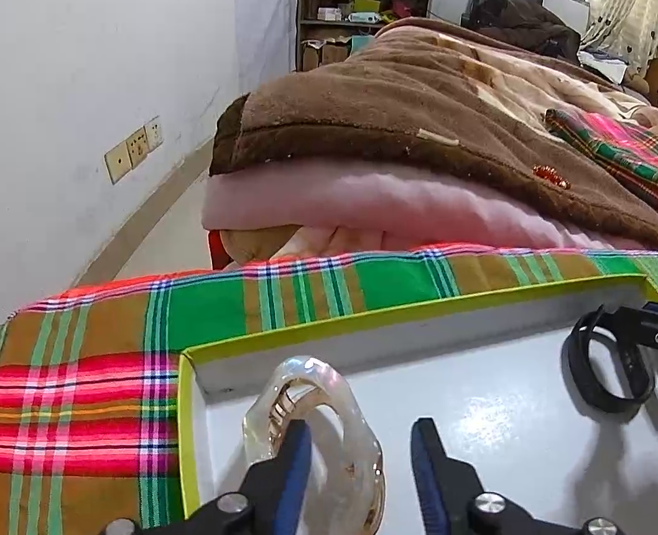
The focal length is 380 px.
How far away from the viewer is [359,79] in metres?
0.41

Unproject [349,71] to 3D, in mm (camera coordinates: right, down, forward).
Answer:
(20, -248, 437)

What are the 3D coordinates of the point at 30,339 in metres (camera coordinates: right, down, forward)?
(-0.189, 0.035, 0.183)

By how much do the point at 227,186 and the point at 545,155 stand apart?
15.78 inches

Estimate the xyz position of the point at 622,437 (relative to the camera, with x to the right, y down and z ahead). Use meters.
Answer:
(0.154, 0.082, 0.142)

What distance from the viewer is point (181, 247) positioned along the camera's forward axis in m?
1.04

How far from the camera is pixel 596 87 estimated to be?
3.790 ft

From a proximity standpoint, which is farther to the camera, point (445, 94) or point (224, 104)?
point (224, 104)

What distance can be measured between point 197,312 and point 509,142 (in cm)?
41.1

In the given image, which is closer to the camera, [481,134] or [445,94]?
[481,134]

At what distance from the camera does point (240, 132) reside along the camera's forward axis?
357 mm

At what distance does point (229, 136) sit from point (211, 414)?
0.955ft

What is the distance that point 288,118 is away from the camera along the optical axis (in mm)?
349

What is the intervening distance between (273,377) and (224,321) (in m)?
0.07

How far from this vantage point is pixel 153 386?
16.8 centimetres

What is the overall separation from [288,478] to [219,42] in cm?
150.6

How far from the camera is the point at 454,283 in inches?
8.56

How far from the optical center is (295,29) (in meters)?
1.84

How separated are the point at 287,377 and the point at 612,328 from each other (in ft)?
0.62

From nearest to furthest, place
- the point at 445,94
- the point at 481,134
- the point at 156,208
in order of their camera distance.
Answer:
the point at 481,134
the point at 445,94
the point at 156,208

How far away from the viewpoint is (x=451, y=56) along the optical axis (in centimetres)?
60.4

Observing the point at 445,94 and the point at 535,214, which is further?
the point at 445,94

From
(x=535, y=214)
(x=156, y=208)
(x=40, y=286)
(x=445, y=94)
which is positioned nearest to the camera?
(x=535, y=214)
